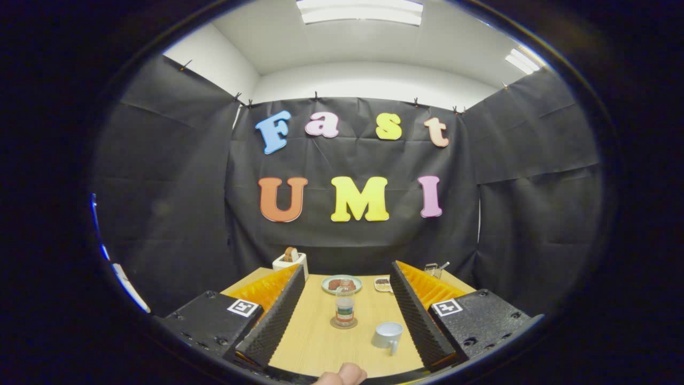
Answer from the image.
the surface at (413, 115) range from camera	118 centimeters.
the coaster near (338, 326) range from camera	42 centimeters.
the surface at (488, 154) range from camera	95 centimeters.
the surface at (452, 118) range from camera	117 centimeters.
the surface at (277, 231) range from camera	102 centimeters.
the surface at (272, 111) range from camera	114 centimeters.
